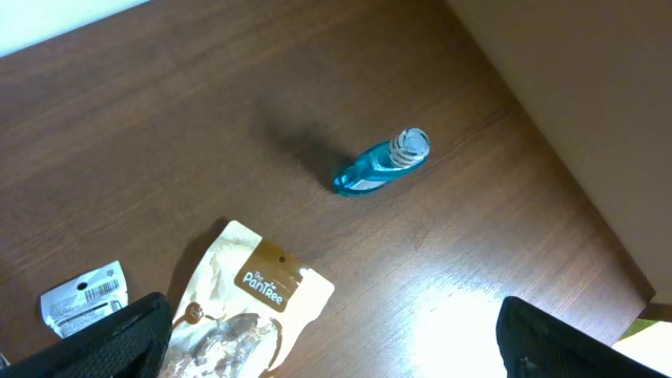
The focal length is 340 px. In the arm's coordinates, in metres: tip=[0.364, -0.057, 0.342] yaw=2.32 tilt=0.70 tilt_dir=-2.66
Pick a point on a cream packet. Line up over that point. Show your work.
Cream packet: at (255, 295)
Where the gripper would land: (273, 280)
Gap right in the image ~ -0.020 m
Gap up in the image ~ -0.017 m
Image right, in the arm's axes = (cos(yaw), sin(yaw)) = (cos(2.32), sin(2.32)) = (-0.681, 0.732)
Image up, in the arm's axes = (-sin(yaw), cos(yaw)) = (-0.732, -0.681)
Move = gap right * image right + gap up * image up = -0.020 * (-0.681, 0.732) + (-0.017) * (-0.732, -0.681) = (0.026, -0.003) m
Goal = tip + move = (0.364, -0.057) + (0.026, -0.003) = (0.390, -0.060) m
Length of the move = sqrt(0.026**2 + (-0.003)**2) = 0.026 m
Lined up already (within 0.02 m)? 0.026 >= 0.02, so no
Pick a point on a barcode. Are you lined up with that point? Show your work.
Barcode: at (110, 287)
Where the gripper would land: (273, 280)
Gap right in the image ~ -0.179 m
Gap up in the image ~ -0.009 m
Image right, in the arm's axes = (cos(yaw), sin(yaw)) = (cos(2.32), sin(2.32)) = (-0.681, 0.732)
Image up, in the arm's axes = (-sin(yaw), cos(yaw)) = (-0.732, -0.681)
Move = gap right * image right + gap up * image up = -0.179 * (-0.681, 0.732) + (-0.009) * (-0.732, -0.681) = (0.128, -0.125) m
Goal = tip + move = (0.364, -0.057) + (0.128, -0.125) = (0.492, -0.182) m
Length of the move = sqrt(0.128**2 + (-0.125)**2) = 0.179 m
Lined up (within 0.02 m)? 0.179 >= 0.02, so no
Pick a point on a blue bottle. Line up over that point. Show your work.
Blue bottle: at (395, 156)
Where the gripper would land: (273, 280)
Gap right in the image ~ 0.104 m
Gap up in the image ~ 0.119 m
Image right, in the arm's axes = (cos(yaw), sin(yaw)) = (cos(2.32), sin(2.32)) = (-0.681, 0.732)
Image up, in the arm's axes = (-sin(yaw), cos(yaw)) = (-0.732, -0.681)
Move = gap right * image right + gap up * image up = 0.104 * (-0.681, 0.732) + 0.119 * (-0.732, -0.681) = (-0.158, -0.005) m
Goal = tip + move = (0.364, -0.057) + (-0.158, -0.005) = (0.206, -0.062) m
Length of the move = sqrt((-0.158)**2 + (-0.005)**2) = 0.158 m
Lined up already (within 0.02 m)? 0.158 >= 0.02, so no
